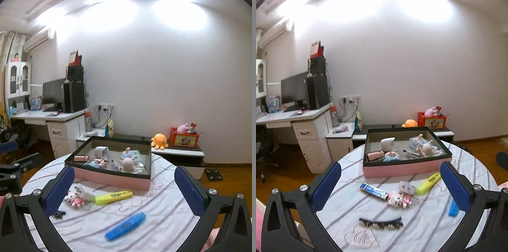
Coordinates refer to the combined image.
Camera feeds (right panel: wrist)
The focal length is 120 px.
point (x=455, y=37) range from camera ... 1.116 m.
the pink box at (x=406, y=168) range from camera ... 0.330 m.
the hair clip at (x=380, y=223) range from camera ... 0.189 m.
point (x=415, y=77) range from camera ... 1.371 m.
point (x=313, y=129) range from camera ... 1.012 m.
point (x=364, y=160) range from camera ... 0.343 m.
